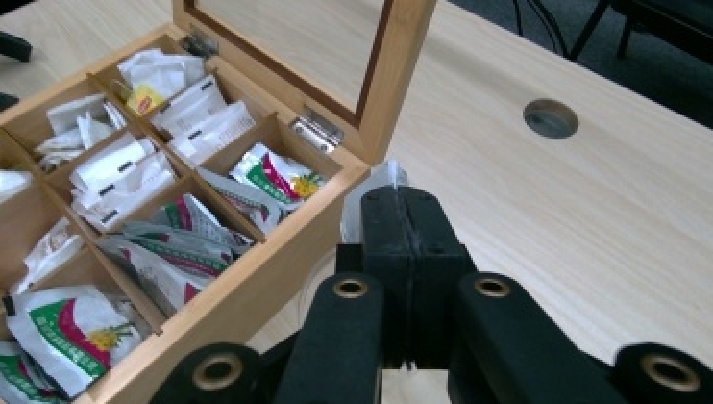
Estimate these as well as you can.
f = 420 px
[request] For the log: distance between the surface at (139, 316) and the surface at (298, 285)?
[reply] 10.0 cm
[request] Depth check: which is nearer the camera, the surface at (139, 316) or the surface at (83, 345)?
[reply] the surface at (83, 345)
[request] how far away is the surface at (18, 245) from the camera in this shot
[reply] 28.0 cm
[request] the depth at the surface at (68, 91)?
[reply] 31.1 cm
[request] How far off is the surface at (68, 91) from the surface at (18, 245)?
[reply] 11.7 cm
